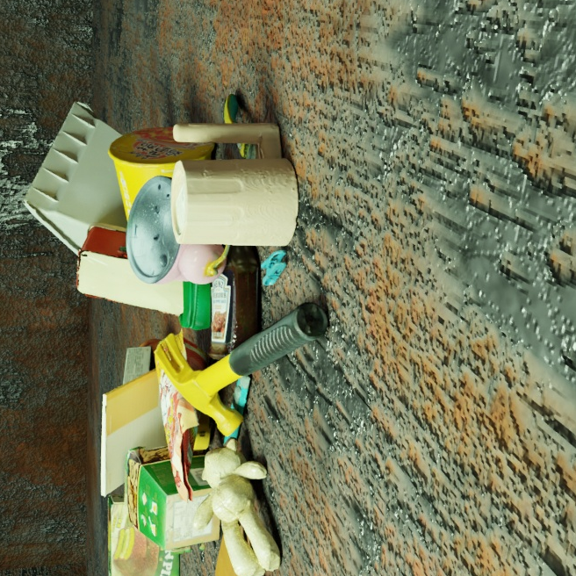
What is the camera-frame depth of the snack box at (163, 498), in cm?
106.5
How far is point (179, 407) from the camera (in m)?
0.976
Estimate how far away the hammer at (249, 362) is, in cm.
78.7
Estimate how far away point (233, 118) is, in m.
0.869
